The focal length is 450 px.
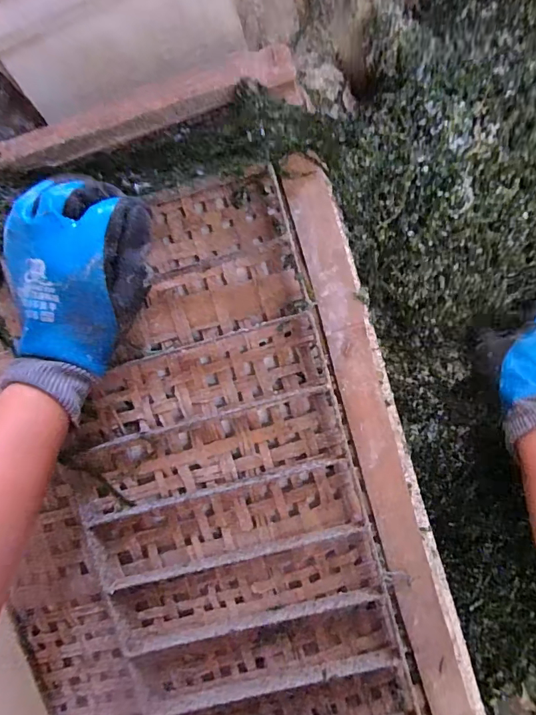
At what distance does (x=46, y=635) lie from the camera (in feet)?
1.35

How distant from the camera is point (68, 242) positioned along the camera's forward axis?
31.5cm

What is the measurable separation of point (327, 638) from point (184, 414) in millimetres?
236

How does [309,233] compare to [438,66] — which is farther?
[438,66]

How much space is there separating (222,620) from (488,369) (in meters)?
0.37

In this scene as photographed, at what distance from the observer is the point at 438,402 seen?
0.51m

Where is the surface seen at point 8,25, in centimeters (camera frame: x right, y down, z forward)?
(-20.7, -26.4, 38.8)

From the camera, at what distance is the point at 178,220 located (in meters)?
0.39

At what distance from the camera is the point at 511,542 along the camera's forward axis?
0.43 metres

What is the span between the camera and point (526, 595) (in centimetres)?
41.4

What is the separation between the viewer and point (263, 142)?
34.6 cm

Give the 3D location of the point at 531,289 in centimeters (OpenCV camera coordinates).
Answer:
(26.8, -6.5, 44.8)

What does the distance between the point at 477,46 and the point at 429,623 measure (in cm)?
53.7

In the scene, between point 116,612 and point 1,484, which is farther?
point 116,612

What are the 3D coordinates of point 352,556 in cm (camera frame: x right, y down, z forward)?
(7.6, 17.8, 38.2)

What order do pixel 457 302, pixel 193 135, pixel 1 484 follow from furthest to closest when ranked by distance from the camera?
pixel 457 302, pixel 193 135, pixel 1 484

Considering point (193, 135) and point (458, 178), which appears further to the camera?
point (458, 178)

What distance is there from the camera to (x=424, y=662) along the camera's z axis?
373mm

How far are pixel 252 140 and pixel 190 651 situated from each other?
1.414ft

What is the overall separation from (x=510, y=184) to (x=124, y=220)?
0.35 metres

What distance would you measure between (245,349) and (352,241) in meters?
0.15

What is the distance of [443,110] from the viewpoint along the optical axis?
42.0 centimetres

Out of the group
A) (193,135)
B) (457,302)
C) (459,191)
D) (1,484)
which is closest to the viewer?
(1,484)
